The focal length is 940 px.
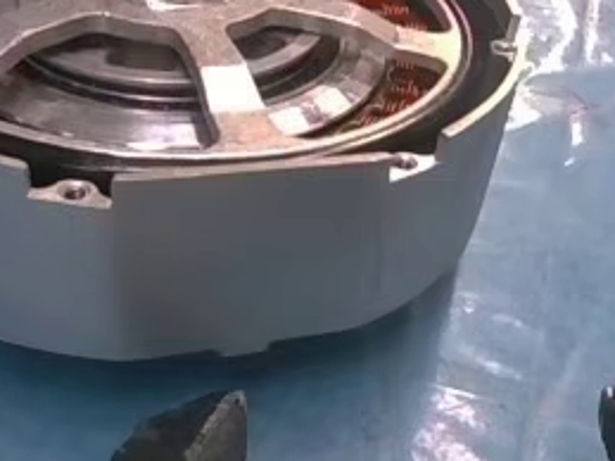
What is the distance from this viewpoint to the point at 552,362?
124 millimetres

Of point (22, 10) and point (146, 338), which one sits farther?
point (22, 10)

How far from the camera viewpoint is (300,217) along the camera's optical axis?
10.3cm

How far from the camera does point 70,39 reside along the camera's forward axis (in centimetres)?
12.7

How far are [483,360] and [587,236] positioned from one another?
0.04 meters

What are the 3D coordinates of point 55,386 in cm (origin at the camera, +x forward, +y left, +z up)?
(11.2, 3.0, -1.9)

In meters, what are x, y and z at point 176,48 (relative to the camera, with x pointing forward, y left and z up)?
(0.127, 0.017, 0.024)

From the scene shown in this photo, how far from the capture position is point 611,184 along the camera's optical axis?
160mm

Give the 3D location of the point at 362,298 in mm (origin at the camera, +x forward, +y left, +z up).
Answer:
(111, -7, -8)

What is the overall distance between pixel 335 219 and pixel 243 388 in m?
0.03

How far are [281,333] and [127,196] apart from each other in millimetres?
25

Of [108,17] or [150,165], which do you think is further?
[108,17]

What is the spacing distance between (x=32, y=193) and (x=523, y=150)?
0.09 metres

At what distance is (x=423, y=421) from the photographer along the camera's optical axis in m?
0.11

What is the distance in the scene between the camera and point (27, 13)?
0.13 metres

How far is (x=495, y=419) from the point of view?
0.11m

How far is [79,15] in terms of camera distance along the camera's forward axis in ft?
0.41

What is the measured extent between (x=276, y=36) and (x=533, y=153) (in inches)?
2.18

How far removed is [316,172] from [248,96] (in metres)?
0.02

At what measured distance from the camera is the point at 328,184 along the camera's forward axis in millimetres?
104
